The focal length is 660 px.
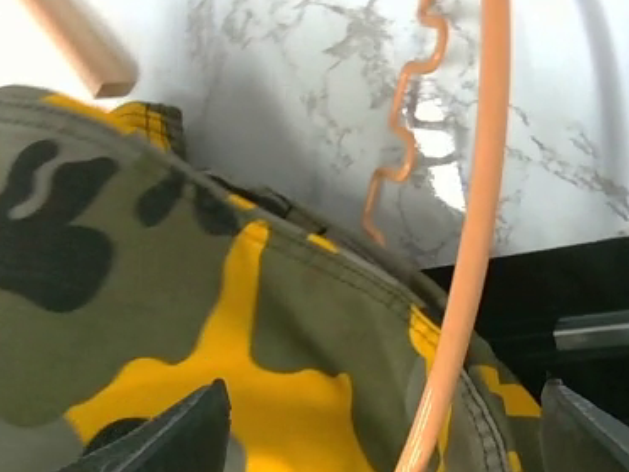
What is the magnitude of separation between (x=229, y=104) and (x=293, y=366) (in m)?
0.162

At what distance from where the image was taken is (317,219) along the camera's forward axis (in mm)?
303

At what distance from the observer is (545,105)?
28.0cm

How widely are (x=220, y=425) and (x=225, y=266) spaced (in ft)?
0.391

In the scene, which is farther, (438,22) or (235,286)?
(438,22)

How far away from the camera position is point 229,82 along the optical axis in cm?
36.0

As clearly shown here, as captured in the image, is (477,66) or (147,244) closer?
(147,244)

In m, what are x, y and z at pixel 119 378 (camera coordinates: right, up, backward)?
(-0.064, -0.047, -0.221)

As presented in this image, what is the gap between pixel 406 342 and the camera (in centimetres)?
27.1

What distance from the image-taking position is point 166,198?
0.812 ft

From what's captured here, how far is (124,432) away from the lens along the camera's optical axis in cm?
21.7

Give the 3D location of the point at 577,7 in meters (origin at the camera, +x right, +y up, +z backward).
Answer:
(0.106, 0.092, -0.266)

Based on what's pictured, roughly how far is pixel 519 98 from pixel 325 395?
0.151 meters

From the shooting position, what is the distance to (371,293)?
272mm

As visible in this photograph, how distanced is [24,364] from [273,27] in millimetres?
205

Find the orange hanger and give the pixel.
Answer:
(494, 134)

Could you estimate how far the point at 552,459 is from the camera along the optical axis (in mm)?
125

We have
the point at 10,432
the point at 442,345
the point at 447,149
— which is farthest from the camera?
the point at 447,149
